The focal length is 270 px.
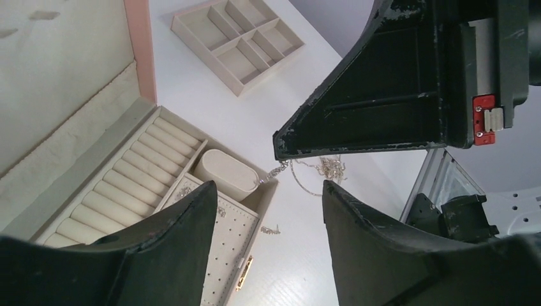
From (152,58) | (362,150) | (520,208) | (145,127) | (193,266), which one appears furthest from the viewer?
(520,208)

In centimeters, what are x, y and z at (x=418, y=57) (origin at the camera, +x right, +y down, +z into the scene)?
(6.7, -4.4, 12.4)

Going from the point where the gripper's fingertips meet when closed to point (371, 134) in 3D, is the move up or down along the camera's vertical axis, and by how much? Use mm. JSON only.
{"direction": "up", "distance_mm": 28}

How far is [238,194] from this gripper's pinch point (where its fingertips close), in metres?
0.17

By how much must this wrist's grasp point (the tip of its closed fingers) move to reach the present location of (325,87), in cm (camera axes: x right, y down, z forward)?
(2.8, -5.1, -1.3)

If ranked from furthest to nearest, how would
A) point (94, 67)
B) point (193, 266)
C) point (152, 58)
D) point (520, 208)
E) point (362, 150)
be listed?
1. point (520, 208)
2. point (152, 58)
3. point (94, 67)
4. point (362, 150)
5. point (193, 266)

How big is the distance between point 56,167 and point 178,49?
0.985 ft

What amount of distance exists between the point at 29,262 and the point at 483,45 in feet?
0.47

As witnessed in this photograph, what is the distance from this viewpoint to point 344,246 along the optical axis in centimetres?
10.2

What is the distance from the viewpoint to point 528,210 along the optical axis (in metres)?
0.36

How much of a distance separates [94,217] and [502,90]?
0.988 ft

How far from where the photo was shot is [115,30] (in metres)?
0.22

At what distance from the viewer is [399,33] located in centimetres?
12.5

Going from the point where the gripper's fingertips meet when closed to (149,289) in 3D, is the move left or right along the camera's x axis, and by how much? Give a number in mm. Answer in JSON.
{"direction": "left", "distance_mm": 28}

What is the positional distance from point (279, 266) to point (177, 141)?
0.721 ft

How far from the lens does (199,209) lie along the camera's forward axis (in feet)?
0.36

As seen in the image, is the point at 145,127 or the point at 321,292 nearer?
the point at 145,127

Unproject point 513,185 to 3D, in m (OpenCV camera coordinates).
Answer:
(0.607, 0.080, 0.681)

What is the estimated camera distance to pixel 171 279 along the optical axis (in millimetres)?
80

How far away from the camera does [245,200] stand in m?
0.33

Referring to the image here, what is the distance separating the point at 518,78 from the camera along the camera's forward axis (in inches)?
4.03

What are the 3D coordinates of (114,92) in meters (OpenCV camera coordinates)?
(-0.147, -0.057, 0.255)

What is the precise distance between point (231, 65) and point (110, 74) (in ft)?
0.91

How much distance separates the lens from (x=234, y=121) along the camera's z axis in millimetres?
451

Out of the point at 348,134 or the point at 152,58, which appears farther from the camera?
the point at 152,58

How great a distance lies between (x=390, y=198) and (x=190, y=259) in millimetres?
527
